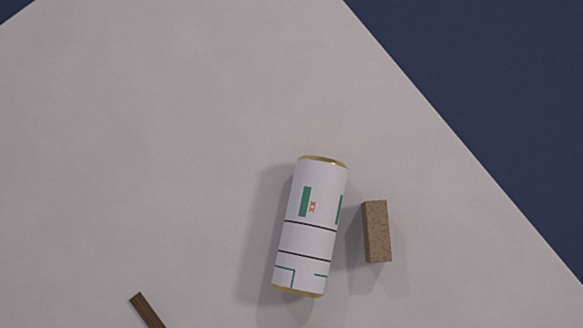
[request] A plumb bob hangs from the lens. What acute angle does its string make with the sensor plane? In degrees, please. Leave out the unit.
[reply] 82
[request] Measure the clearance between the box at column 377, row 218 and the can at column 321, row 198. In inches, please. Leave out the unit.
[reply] 0.8
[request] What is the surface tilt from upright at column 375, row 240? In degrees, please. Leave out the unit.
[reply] 90
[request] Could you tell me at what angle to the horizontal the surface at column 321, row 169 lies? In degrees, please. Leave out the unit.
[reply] 3
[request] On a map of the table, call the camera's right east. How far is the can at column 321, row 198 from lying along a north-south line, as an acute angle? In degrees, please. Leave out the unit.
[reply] 10
